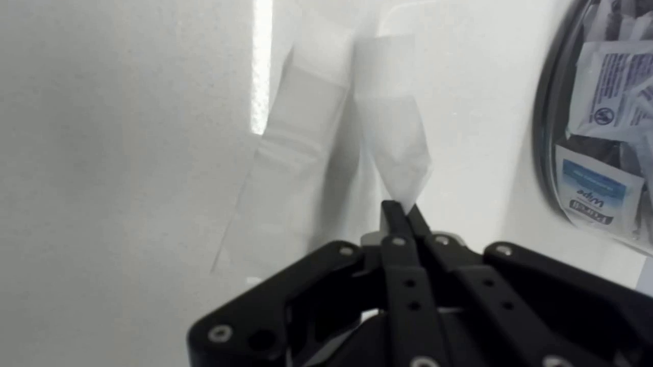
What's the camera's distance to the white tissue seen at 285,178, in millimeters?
Somewhere near 174 millimeters.
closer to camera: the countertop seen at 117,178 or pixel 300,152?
The closer one is the countertop seen at 117,178.
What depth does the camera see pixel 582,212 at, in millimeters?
Its depth is about 252 millimeters.
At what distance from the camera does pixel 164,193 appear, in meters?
Its depth is about 0.151 meters.
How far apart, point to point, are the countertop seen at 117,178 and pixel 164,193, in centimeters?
I'd say 1.8 centimeters.
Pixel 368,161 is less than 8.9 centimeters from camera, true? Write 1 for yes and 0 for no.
0
